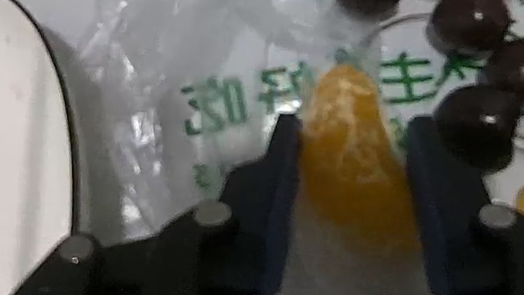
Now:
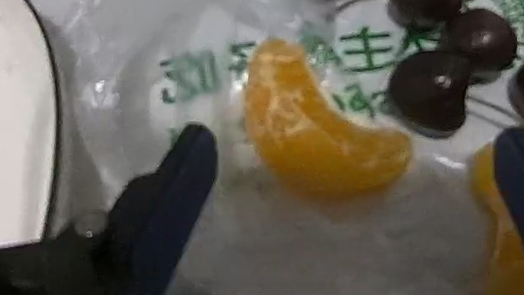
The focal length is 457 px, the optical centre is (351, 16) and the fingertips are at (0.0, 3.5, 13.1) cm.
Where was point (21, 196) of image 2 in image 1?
[22, 237]
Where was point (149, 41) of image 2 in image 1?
[180, 67]
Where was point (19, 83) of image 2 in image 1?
[28, 112]
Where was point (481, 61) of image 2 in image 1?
out of view
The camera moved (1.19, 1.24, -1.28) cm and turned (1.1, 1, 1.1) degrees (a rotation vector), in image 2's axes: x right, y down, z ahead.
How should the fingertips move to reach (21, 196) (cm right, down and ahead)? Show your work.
Same point in image 1: (22, 237)
Lens distortion: too large to triangulate
Estimated depth ≈ 11.2 cm
Right of the camera ≈ -10.8 cm
Down from the camera ≈ 5.9 cm
Offset = (right, down, depth) − fingertips = (-10.8, 5.9, 11.2) − (0.0, 3.5, 13.1) = (-10.8, 2.4, -1.9) cm
Would closing now pinch that exact spot? no
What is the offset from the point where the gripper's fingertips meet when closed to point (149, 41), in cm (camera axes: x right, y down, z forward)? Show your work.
Same point in image 1: (180, 67)
Lens distortion: significant, but it mostly cancels in the depth
Corrected for the turn = (180, 67) rotated by (-1.1, -1, -1.1) degrees = (172, 80)
Parallax in y = 80 − 41 = 39 px
Pixels from centre = 80 − 16 = 64 px
Depth = (focal length × move down − pixels from centre × move ahead) ÷ parallax = (457 × 1.24 − 64 × (-1.28)) ÷ 39 = (566.68 − (-81.92)) ÷ 39 = 648.6 ÷ 39 = 16.6 cm
Right of the camera ≈ -7.9 cm
Down from the camera ≈ 1.0 cm
Offset = (right, down, depth) − fingertips = (-7.9, 1.0, 16.6) − (0.0, 3.5, 13.1) = (-7.9, -2.5, 3.5) cm
Would closing now pinch that exact spot? no
